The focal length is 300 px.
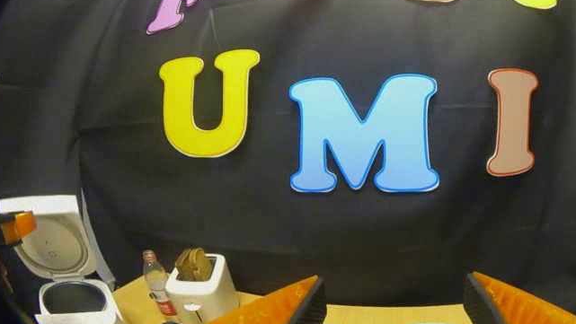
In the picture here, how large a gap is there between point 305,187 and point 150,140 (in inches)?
20.11

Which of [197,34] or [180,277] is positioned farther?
[197,34]

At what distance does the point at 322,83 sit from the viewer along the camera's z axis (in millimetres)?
659

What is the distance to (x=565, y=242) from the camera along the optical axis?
44.6cm

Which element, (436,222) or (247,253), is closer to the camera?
(436,222)

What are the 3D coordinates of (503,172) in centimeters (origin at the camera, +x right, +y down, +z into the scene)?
(49.5, 3.2, 53.2)

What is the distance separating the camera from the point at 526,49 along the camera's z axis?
49.0 cm

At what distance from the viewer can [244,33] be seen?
2.376ft

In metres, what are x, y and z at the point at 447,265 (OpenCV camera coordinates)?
(0.368, 0.298, 0.585)

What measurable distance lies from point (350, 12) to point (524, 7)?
1.626 feet

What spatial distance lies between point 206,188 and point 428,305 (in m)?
0.680

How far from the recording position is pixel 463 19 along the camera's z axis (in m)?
0.544

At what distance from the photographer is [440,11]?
56.3cm

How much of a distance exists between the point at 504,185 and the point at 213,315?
2.446ft

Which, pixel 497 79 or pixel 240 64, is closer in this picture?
pixel 497 79

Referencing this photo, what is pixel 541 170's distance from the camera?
0.500 meters

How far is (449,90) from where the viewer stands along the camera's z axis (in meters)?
0.566

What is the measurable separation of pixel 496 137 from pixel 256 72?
625 mm

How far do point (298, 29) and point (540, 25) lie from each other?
0.666 metres

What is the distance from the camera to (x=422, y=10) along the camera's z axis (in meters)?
0.579

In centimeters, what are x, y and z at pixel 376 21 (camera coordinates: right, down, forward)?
(19.1, -39.9, 61.7)
